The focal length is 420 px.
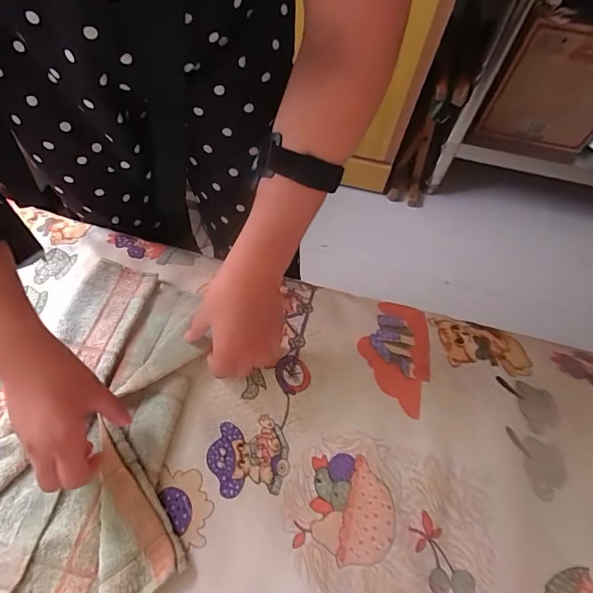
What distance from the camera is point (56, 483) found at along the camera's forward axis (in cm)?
33.3

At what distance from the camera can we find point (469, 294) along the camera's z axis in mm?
1263

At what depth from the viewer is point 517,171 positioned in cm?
123.7

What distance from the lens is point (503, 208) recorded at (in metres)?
1.283

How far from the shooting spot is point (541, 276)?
128.0 cm

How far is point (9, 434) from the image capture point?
379 mm

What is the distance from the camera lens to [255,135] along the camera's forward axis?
42.9 centimetres

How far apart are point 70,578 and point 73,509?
51 millimetres

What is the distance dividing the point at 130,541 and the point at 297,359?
21.9cm

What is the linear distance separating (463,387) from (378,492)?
0.451 feet

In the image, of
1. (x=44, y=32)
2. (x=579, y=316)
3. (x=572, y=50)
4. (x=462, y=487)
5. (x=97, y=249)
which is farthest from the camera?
(x=579, y=316)

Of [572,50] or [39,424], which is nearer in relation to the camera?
[39,424]

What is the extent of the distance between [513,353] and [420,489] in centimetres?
19.2

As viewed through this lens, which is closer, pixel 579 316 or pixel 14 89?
pixel 14 89

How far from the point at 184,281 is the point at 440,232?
99.7 cm

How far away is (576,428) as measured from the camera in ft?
1.461

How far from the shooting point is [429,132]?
115.5 centimetres

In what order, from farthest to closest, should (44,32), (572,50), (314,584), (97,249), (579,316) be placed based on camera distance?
(579,316) > (572,50) > (97,249) > (314,584) > (44,32)

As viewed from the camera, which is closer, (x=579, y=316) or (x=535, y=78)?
(x=535, y=78)

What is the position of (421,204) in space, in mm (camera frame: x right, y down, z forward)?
(371, -283, 1303)

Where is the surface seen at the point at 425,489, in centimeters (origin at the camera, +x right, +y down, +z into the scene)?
(11.4, 17.1, 40.4)

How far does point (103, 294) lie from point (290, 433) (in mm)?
250

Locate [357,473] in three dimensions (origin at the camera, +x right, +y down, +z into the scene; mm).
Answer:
(54, 160, 404)
